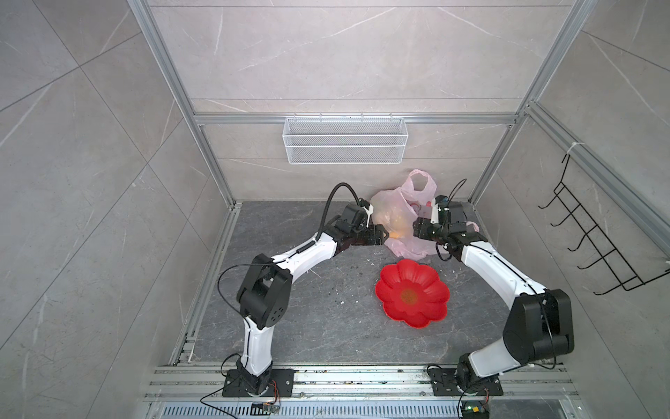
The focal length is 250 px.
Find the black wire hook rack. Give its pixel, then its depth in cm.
(587, 227), 70.9 cm
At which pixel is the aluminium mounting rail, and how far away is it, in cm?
(519, 383), 76.5 cm
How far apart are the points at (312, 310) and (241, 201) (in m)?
0.671
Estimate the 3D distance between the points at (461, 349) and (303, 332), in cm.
51.6
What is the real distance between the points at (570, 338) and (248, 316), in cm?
61.5
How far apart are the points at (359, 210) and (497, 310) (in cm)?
63.2
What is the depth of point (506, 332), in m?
0.491
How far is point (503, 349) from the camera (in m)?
0.532
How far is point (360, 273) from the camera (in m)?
0.989
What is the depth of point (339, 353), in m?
0.807
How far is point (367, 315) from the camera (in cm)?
88.5
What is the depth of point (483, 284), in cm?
96.2
